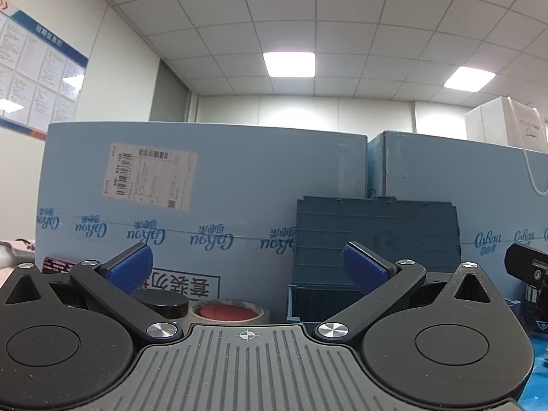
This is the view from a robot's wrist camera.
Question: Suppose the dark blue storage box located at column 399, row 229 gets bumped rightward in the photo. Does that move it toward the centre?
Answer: No

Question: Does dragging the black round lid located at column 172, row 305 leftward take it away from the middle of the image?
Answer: Yes

